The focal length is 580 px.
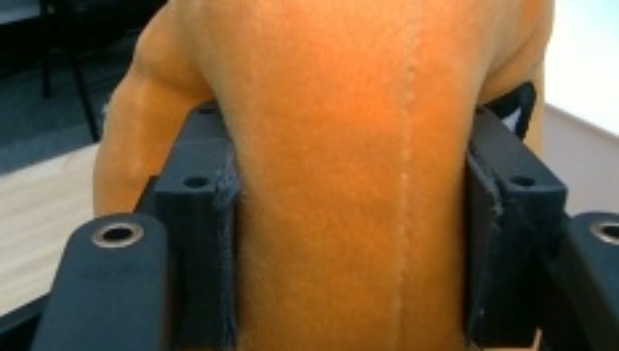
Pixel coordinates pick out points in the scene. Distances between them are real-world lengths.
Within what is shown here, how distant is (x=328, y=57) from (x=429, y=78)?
0.57 inches

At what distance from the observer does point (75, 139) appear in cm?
167.7

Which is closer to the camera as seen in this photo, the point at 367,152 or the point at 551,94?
the point at 367,152

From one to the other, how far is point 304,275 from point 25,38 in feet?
7.151

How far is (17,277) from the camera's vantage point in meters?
0.335

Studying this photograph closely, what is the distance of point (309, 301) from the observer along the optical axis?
84mm

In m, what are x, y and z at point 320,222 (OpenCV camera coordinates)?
(0.002, 0.007, 0.083)

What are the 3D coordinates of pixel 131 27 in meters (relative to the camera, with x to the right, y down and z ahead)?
(-0.678, -0.562, 2.179)

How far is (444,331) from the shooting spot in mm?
88

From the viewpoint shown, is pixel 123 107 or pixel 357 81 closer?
pixel 357 81

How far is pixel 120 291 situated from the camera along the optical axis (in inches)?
2.54

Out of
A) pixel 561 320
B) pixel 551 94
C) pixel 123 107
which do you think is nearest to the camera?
pixel 561 320

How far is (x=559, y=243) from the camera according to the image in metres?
0.079

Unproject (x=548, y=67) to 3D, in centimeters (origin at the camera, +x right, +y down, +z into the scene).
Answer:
(15.6, -7.0, 37.5)

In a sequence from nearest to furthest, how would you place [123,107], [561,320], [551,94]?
[561,320], [123,107], [551,94]

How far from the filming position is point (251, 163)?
85 millimetres

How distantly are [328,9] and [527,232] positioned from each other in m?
0.041

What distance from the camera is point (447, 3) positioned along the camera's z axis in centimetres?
8.1

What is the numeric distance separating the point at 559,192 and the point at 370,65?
0.031 metres

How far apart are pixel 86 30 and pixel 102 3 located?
2.356 feet

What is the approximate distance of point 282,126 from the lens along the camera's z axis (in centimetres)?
8.3

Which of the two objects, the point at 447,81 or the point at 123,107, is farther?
the point at 123,107

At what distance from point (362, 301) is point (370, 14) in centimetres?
4.1
